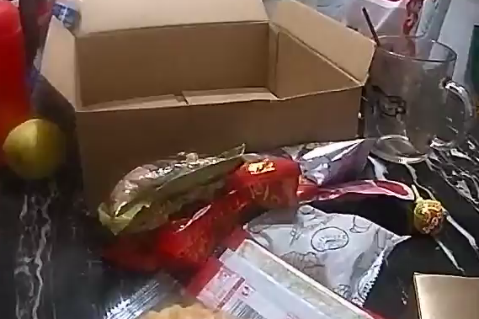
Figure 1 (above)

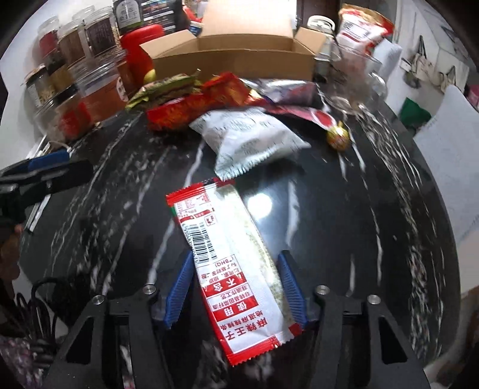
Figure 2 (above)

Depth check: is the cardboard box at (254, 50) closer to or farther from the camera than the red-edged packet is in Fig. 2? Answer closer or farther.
farther
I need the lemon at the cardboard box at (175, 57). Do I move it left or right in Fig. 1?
right
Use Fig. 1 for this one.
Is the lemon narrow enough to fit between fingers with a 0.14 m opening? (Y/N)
Y
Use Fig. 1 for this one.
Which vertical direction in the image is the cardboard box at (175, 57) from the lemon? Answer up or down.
up
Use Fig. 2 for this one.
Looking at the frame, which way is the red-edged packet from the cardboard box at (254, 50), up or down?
down
